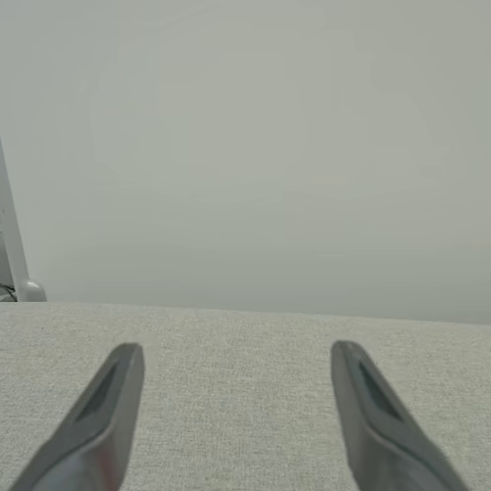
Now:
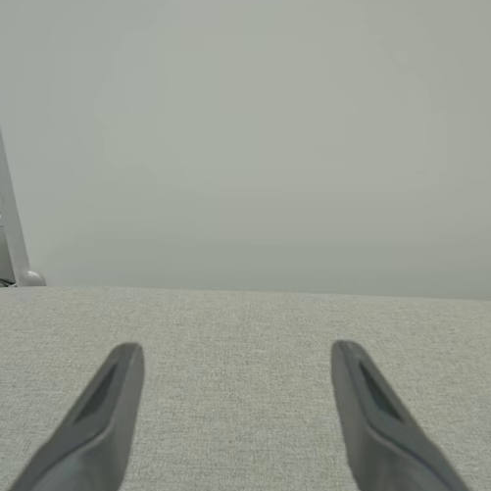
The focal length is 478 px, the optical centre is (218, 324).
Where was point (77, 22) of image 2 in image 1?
[77, 35]
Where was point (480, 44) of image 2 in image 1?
[486, 61]
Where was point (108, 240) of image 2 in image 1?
[106, 253]
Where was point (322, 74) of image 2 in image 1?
[324, 91]
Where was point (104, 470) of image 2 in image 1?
on the gripper
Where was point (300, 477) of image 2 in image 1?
out of view
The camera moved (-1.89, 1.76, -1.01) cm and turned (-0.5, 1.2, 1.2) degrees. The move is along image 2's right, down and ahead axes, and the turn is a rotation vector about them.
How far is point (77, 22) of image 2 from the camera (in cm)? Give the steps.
Same point in image 1: (77, 35)
Lens distortion: too large to triangulate
Depth ≈ 57.9 cm
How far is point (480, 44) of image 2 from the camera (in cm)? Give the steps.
Same point in image 1: (486, 61)
Lens distortion: too large to triangulate
Depth ≈ 54.2 cm
